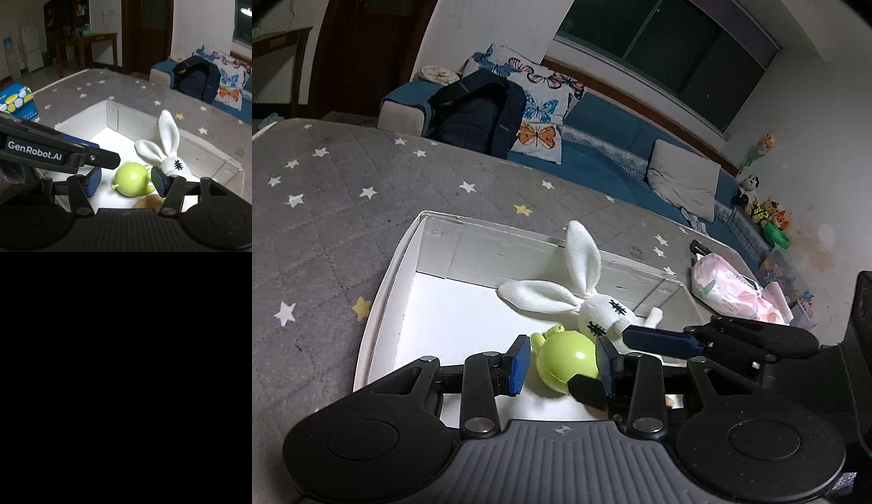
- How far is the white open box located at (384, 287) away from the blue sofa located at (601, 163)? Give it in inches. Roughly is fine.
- ~67 in
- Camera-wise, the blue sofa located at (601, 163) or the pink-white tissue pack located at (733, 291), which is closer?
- The pink-white tissue pack
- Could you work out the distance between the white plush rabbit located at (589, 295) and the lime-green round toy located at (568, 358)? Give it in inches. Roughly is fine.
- ~3 in
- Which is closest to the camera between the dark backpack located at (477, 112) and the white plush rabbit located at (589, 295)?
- The white plush rabbit
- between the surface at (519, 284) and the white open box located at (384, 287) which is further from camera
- The surface at (519, 284)
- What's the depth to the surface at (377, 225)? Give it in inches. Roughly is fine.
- ~10 in
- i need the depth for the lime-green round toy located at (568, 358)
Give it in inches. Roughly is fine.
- ~8 in
